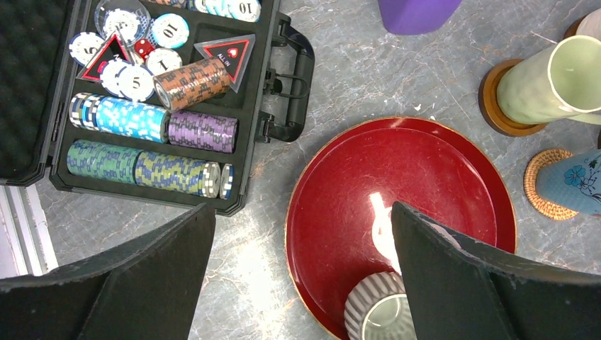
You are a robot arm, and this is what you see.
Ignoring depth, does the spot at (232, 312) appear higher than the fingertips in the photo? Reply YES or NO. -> NO.
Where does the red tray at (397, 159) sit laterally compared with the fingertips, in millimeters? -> Right 127 mm.
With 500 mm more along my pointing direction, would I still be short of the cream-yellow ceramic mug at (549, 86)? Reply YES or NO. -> NO.
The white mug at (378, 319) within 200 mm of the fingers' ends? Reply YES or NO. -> NO.
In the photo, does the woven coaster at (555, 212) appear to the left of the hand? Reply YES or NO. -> NO.
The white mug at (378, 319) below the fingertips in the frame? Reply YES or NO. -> YES.
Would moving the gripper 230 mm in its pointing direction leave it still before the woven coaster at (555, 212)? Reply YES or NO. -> NO.
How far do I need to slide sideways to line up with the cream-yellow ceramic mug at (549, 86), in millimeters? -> Right 273 mm.
